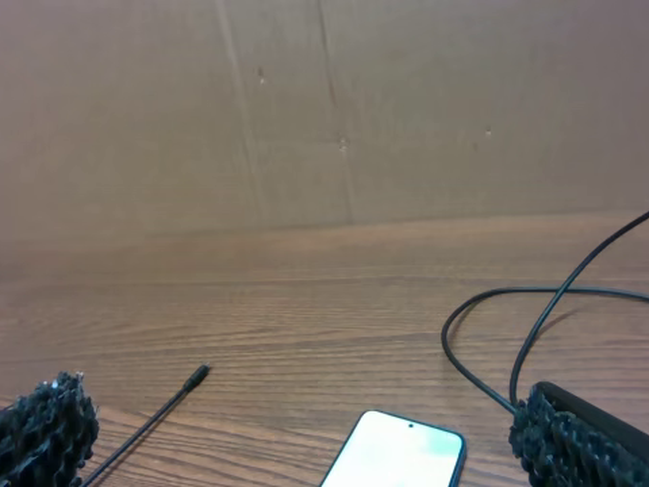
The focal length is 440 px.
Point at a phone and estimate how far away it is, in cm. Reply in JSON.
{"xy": [396, 449], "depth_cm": 28.1}
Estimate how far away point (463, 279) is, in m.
0.454
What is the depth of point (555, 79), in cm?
48.6
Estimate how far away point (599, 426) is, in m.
0.073
